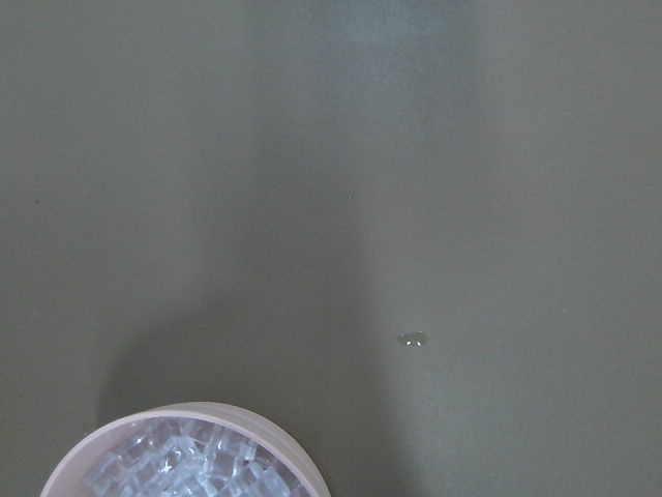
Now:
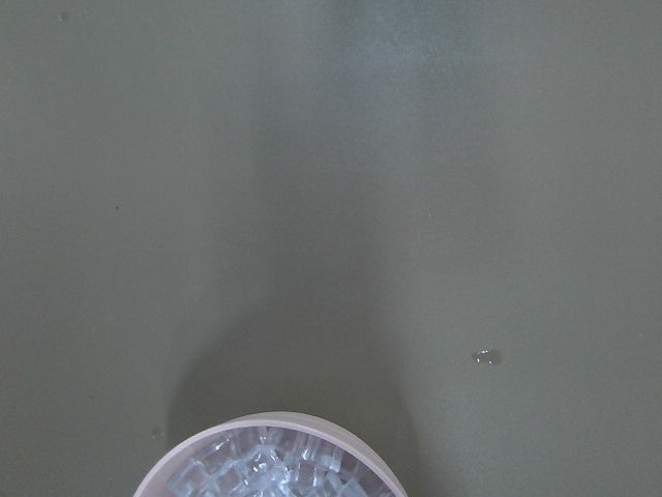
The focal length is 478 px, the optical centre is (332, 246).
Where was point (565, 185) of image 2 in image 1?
[484, 165]
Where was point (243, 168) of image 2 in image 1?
[163, 156]
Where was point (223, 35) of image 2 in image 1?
[139, 20]
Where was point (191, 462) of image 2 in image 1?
[110, 456]
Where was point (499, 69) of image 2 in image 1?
[416, 49]
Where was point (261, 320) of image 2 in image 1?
[186, 311]
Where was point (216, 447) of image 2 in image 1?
[138, 441]
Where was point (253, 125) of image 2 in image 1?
[172, 112]
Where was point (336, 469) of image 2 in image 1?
[251, 460]
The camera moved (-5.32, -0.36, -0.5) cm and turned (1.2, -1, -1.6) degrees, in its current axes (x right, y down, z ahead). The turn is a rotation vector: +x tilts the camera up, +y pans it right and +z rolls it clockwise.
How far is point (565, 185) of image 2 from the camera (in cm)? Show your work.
In image 1: (484, 165)
Lens distortion: small
Without the rotation = (484, 165) rotated by (-1.2, 1, 1.6) degrees = (495, 179)
Disparity in x = 495 - 565 = -70 px
Pixels from centre = 495 - 332 = 163 px
Depth = (focal length * move right - pixels from centre * move ahead) / disparity = (478 * (-5.32) - 163 * (-0.5)) / (-70) = (-2542.96 - (-81.5)) / (-70) = -2461.46 / (-70) = 35.2 cm
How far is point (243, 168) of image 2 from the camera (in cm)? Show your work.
In image 1: (163, 156)
Lens distortion: small
Without the rotation = (163, 156) rotated by (-1.2, 1, 1.6) degrees = (175, 162)
Disparity in x = 175 - 243 = -68 px
Pixels from centre = 175 - 332 = -157 px
Depth = (focal length * move right - pixels from centre * move ahead) / disparity = (478 * (-5.32) - (-157) * (-0.5)) / (-68) = (-2542.96 - 78.5) / (-68) = -2621.46 / (-68) = 38.6 cm
